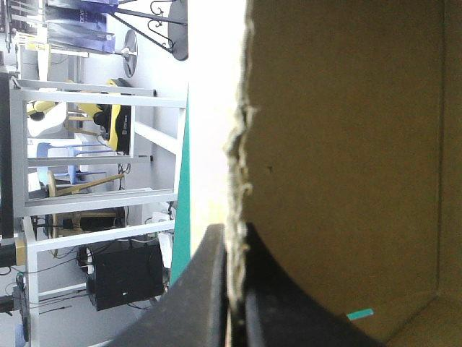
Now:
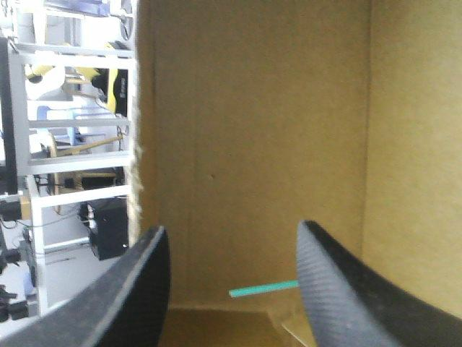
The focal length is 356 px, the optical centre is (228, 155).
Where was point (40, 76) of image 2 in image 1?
[41, 113]
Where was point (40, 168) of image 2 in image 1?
[37, 209]
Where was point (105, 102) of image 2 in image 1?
[107, 139]
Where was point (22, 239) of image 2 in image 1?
[16, 286]
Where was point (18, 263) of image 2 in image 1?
[11, 312]
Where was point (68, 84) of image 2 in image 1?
[70, 121]
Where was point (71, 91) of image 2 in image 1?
[73, 128]
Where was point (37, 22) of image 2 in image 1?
[42, 59]
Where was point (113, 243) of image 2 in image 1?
[113, 290]
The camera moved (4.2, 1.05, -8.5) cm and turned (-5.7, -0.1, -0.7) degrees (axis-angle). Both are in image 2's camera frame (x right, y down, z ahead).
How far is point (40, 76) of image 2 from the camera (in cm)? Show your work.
Match in image 1: (41, 113)
Lens distortion: small
Corrected for the turn = (41, 113) rotated by (5.7, 0.1, 0.7) degrees = (39, 74)
Disparity in y = 74 - 76 = -2 px, too small to triangulate
Depth by eye: about 341.3 cm
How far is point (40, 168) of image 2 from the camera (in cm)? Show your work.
Match in image 1: (37, 209)
Lens distortion: small
Corrected for the turn = (37, 209) rotated by (5.7, 0.1, 0.7) degrees = (39, 171)
Disparity in y = 171 - 168 = 3 px, too small to triangulate
Depth by eye: about 186.8 cm
